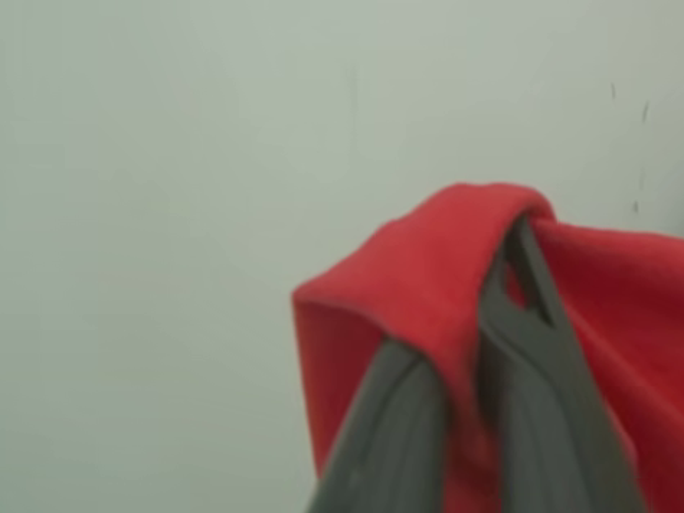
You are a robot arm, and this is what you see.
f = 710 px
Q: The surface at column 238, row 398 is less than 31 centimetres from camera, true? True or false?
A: false
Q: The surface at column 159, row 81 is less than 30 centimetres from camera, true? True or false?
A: false
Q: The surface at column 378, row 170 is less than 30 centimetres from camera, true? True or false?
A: false
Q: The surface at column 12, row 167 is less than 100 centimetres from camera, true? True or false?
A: true
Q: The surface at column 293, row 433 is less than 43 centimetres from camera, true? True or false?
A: false
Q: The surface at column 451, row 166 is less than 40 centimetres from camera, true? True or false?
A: false
